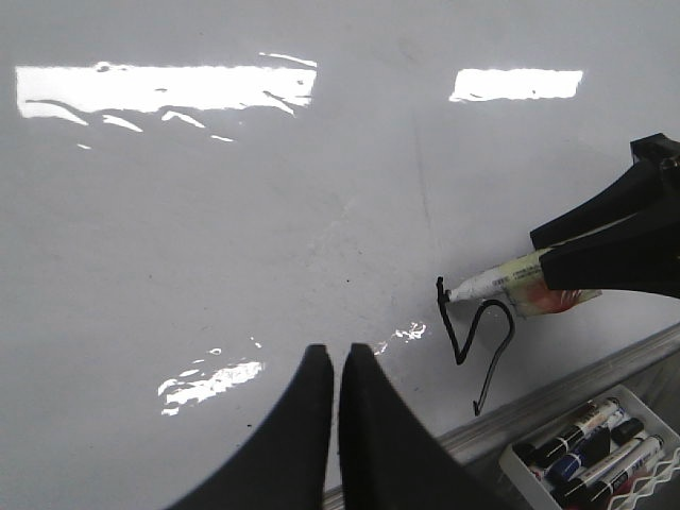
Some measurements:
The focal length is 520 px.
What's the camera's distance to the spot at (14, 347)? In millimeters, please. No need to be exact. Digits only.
201
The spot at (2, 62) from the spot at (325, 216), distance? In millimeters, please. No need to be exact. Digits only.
159
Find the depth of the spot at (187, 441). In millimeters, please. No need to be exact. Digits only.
226
